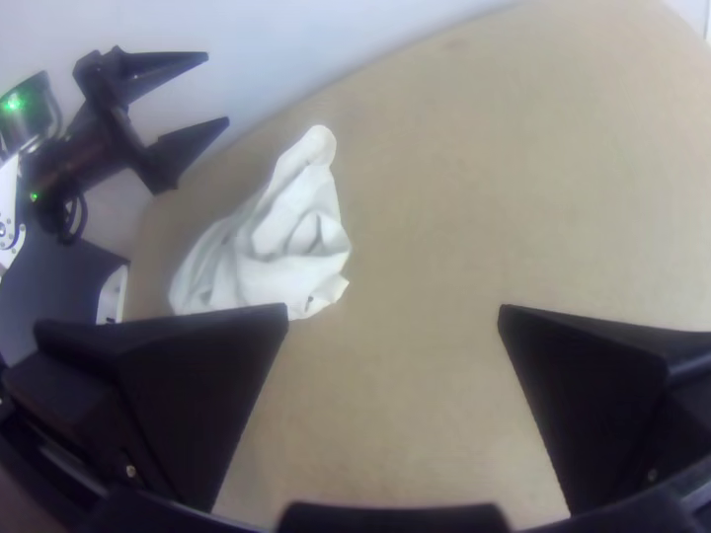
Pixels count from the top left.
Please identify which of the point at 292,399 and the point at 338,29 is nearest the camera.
point at 292,399
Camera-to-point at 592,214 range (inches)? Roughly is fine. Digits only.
9
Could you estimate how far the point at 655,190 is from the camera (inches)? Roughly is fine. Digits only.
7
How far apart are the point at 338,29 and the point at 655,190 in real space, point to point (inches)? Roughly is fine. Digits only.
21
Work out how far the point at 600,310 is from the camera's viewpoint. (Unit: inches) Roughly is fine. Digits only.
8
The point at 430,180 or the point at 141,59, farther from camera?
point at 430,180
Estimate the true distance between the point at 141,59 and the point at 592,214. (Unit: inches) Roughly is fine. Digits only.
14
